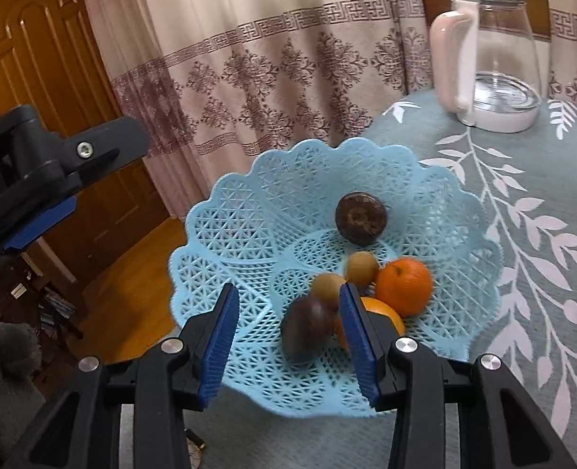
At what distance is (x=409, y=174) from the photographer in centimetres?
22.6

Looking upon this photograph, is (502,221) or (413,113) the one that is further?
(413,113)

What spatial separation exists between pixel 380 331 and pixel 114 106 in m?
1.734

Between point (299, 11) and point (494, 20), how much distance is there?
1.478 ft

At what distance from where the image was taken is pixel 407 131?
33.6cm

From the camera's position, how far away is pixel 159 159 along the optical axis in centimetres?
133.0

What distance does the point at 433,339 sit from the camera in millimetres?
148

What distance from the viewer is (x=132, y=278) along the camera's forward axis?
1450 mm

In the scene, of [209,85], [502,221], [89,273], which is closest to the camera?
[502,221]

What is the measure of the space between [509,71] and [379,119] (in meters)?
0.227

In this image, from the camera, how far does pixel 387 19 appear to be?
1.403 ft

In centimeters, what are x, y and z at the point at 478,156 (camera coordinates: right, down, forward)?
(21.6, -8.4, 27.1)

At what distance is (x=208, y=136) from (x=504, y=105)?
1.069m

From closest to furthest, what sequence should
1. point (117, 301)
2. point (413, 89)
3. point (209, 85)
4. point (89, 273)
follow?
1. point (413, 89)
2. point (209, 85)
3. point (117, 301)
4. point (89, 273)

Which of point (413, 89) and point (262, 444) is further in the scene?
point (413, 89)

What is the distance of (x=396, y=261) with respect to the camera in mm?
181

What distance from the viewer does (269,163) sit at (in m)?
0.252

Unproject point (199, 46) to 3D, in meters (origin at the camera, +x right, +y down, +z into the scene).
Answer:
(-0.333, -0.692, 0.881)

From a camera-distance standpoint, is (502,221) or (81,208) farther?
(81,208)

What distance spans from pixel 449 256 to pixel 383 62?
0.494 m

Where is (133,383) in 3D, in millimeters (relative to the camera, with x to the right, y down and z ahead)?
(-43, 43, 66)

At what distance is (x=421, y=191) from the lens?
0.217 meters

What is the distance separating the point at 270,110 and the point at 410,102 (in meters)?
0.433
